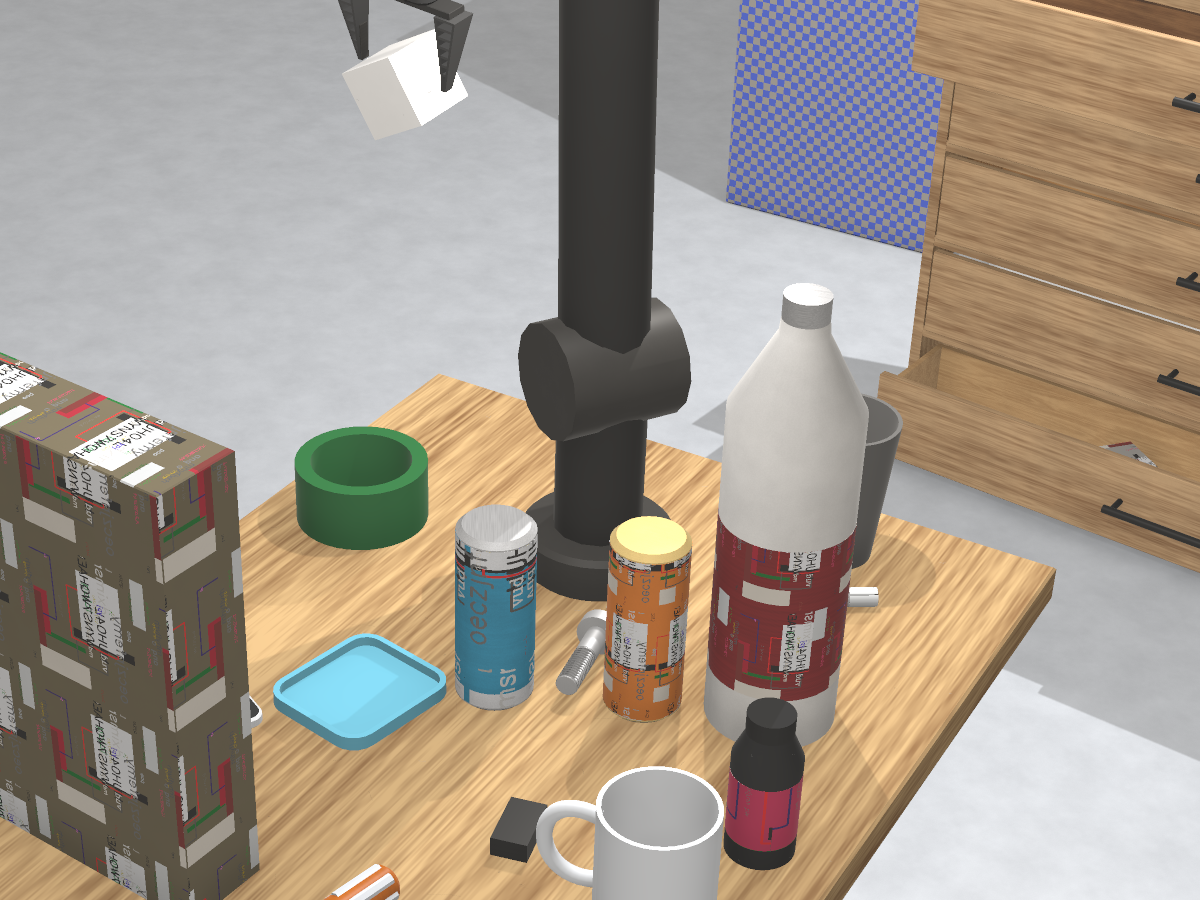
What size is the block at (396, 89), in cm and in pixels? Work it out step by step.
Real size ≈ 7.2 cm
Endpoints: (359, 108), (439, 68)
Size in the image = √((439 − 359)² + (108 − 68)²) = 89 px
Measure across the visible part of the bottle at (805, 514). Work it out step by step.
Real size ≈ 8.6 cm
Endpoints: (718, 508), (856, 518)
Size in the image = √((856 − 718)² + (518 − 508)²) = 138 px
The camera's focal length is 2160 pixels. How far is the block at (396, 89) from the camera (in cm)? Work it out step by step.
Depth = focal length × real size / size in the image = 2160 × 7.2 / 89 = 174.7 cm
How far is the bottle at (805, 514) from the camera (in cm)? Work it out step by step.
Depth = focal length × real size / size in the image = 2160 × 8.6 / 138 = 134.6 cm
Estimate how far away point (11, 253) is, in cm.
339.2
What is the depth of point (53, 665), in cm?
122.2
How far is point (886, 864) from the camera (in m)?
2.239
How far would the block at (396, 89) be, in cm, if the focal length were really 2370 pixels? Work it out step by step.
Depth = focal length × real size / size in the image = 2370 × 7.2 / 89 = 191.7 cm
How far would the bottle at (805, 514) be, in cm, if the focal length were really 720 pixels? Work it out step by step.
Depth = focal length × real size / size in the image = 720 × 8.6 / 138 = 44.9 cm
